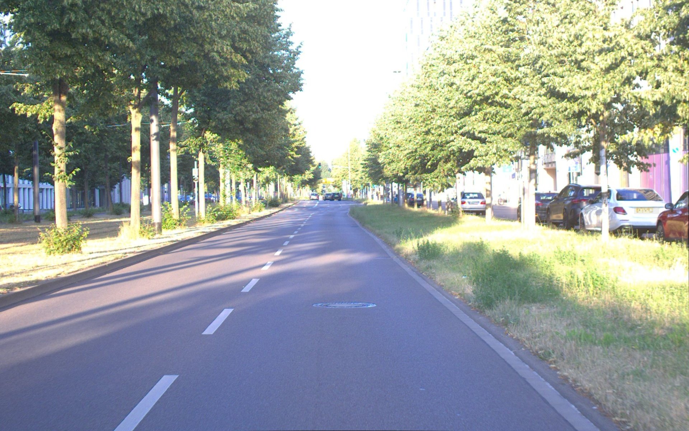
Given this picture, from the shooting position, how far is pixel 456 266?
76.6ft

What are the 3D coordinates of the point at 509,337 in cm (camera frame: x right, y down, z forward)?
(173, 131, 1277)

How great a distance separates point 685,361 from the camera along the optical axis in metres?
9.62

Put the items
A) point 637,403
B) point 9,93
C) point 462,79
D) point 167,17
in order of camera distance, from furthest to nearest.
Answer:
point 9,93
point 462,79
point 167,17
point 637,403

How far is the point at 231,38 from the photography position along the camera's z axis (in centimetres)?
3478

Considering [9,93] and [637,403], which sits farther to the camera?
[9,93]

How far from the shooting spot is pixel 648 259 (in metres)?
21.7

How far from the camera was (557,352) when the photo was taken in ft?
35.4

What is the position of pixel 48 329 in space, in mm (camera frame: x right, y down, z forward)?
(-3374, 1342, 14110)

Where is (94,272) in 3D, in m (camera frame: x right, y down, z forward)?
(-4.51, 1.11, 22.38)

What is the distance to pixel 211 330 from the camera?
1394 centimetres

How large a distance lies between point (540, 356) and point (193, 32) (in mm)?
19005

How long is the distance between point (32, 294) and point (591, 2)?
50.1 ft

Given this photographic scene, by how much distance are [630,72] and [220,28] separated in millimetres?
13097

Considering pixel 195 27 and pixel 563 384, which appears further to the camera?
pixel 195 27

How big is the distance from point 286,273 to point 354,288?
14.9ft

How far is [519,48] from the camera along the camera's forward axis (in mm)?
37846

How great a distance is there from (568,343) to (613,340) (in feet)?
1.45

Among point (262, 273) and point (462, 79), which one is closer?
point (262, 273)

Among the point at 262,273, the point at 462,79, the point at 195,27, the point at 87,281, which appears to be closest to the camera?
the point at 87,281

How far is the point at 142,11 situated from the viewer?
25.1m

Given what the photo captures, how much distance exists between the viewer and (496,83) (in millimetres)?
36722

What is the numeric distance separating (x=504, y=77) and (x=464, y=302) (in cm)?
2113
